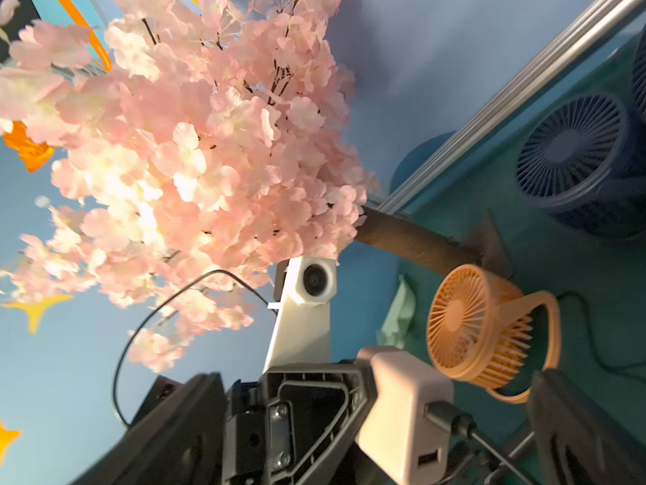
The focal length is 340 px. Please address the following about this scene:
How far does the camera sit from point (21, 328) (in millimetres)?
810

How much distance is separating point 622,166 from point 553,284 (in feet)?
0.57

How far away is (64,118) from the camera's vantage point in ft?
0.83

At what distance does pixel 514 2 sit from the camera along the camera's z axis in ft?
1.35

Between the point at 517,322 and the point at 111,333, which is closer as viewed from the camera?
the point at 517,322

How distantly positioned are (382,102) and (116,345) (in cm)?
75.1

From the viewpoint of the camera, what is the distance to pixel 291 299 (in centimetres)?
24.7

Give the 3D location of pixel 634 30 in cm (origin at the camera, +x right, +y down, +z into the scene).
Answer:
(39.1, -24.7, 35.8)

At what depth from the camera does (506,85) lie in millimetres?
496

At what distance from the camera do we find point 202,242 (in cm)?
38.2

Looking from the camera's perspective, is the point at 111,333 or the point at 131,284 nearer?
the point at 131,284

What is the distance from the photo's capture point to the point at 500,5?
0.42m

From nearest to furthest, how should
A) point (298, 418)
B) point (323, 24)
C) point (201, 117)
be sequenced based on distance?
point (298, 418) → point (201, 117) → point (323, 24)

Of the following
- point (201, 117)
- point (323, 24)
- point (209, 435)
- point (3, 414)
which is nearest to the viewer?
point (209, 435)

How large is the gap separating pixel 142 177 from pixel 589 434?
0.34 metres

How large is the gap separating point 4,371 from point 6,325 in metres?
0.08

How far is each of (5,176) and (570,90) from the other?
116.2 cm

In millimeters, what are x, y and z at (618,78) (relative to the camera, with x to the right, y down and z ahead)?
(383, -196, 377)

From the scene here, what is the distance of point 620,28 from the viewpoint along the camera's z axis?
35.6cm

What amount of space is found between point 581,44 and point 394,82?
308mm

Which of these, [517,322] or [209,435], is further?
[517,322]

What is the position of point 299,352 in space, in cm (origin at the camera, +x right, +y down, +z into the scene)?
(-1.4, 6.5, 23.5)

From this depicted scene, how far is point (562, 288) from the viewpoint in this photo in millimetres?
388
